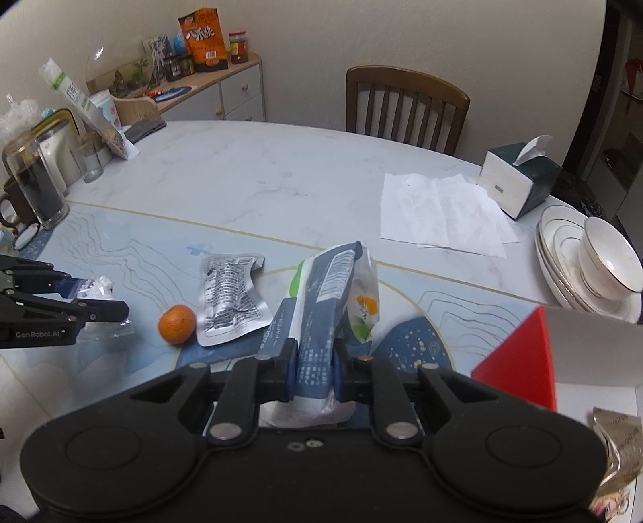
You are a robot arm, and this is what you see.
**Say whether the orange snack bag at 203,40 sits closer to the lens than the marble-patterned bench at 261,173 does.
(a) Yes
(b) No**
(b)

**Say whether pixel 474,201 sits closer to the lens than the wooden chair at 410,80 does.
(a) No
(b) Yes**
(b)

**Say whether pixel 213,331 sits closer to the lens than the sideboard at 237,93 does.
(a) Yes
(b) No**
(a)

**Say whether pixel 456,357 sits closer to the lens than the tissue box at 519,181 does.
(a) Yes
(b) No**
(a)

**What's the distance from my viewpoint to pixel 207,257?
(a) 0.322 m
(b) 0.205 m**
(a)

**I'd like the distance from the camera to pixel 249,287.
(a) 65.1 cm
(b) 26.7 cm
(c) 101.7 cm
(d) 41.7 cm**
(b)

